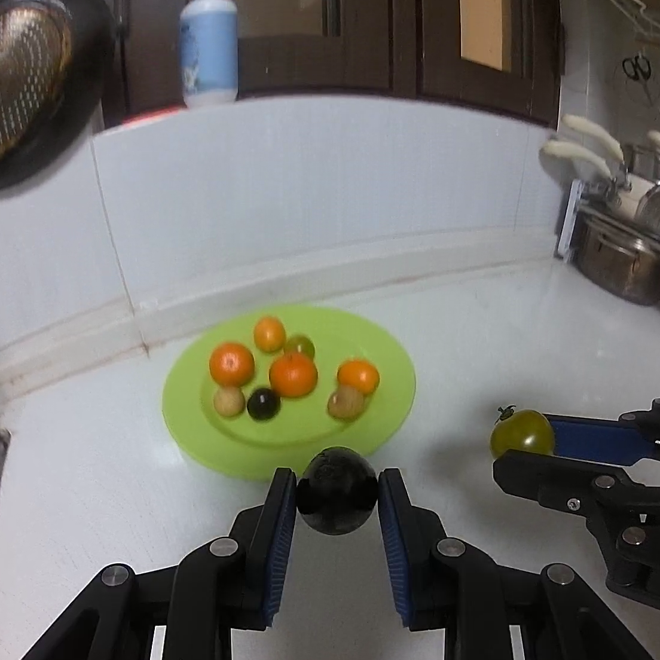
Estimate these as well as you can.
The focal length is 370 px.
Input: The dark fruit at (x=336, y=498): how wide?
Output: 2.6 centimetres
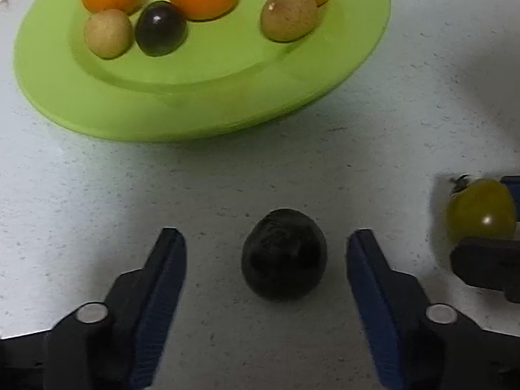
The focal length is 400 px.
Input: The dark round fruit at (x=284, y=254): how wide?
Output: 2.7 centimetres
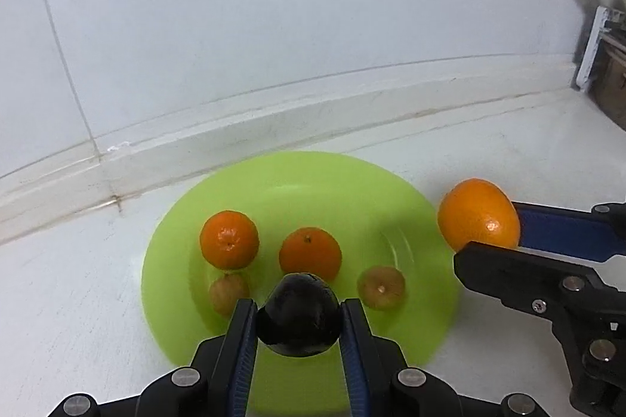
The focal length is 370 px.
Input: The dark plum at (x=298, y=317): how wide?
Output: 2.4 centimetres
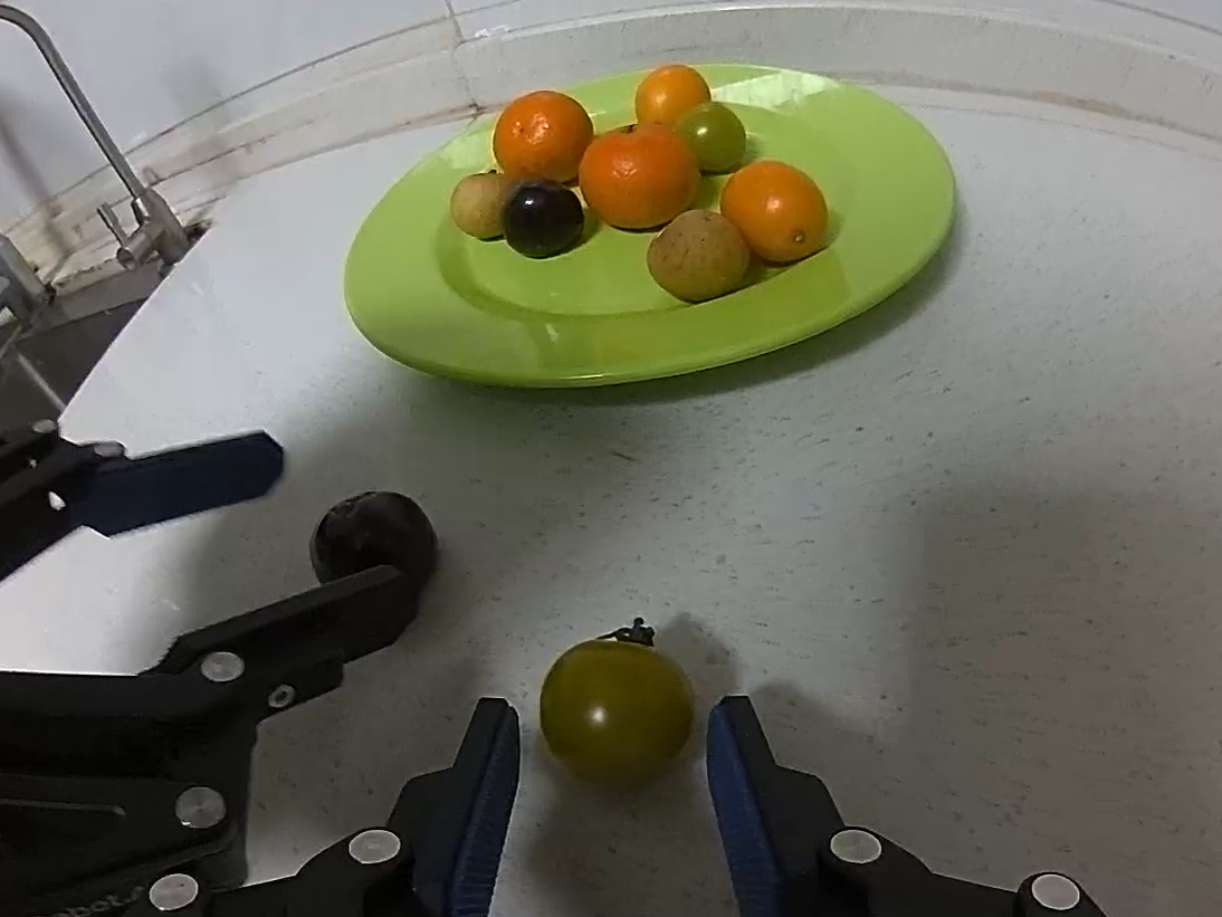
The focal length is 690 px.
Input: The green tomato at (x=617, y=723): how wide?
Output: 2.7 centimetres
